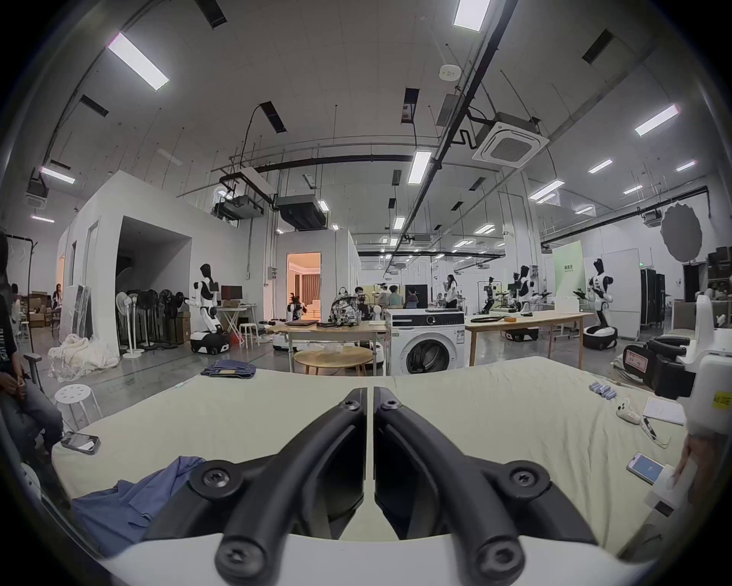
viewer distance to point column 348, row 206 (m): 8.924
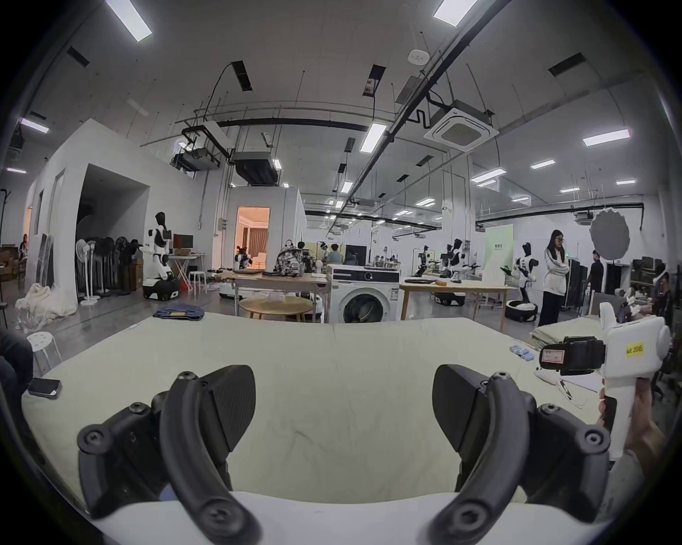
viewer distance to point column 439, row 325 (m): 1.142
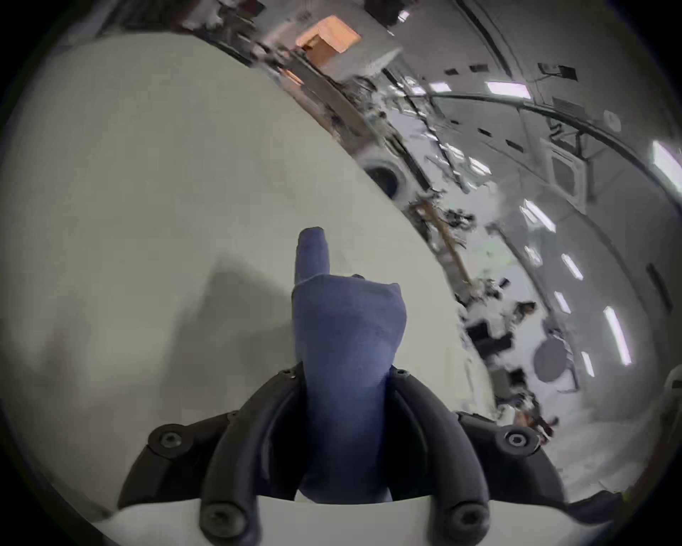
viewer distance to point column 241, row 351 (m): 0.156
